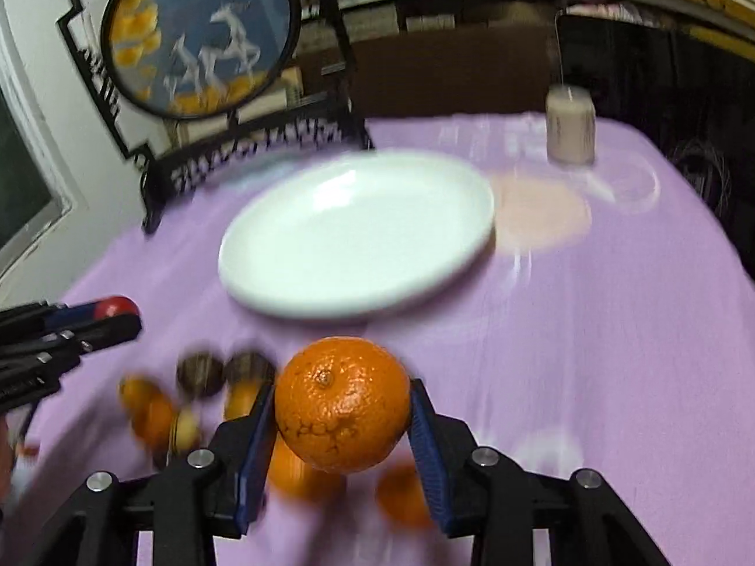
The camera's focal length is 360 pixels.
To fit around the orange near (x=341, y=393), the fingers should spread 4 cm.
Of the pair the orange near (x=341, y=393) and the plate near (x=367, y=232), the one farther out is the plate.
Going straight from the plate near (x=367, y=232) to the orange near (x=341, y=393) covers 25 cm.
